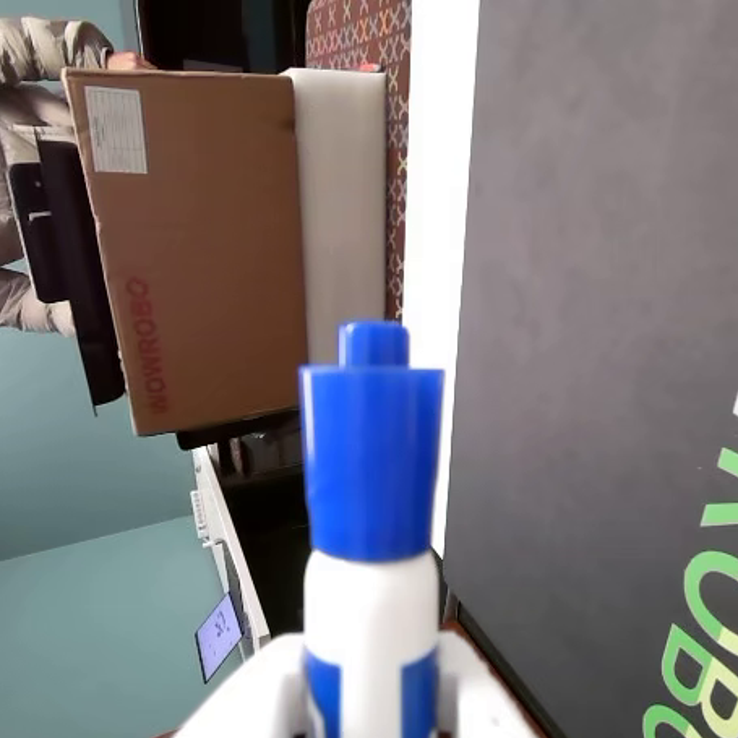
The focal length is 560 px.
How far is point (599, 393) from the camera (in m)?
0.24
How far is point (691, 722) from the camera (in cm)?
22.9
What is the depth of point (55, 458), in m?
2.35
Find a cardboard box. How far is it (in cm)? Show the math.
Position in the image: (193, 244)
Opposite edges: (178, 73), (199, 426)
Apparent size = sqrt((199 - 178)^2 + (426 - 73)^2) = 354 px
True size: about 36.7 cm
Depth = focal length * true size / apparent size = 560 * 36.7 / 354 = 58.1 cm
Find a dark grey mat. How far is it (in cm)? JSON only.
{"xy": [639, 325], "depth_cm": 22.1}
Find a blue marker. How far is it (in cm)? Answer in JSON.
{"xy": [372, 537], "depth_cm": 8.3}
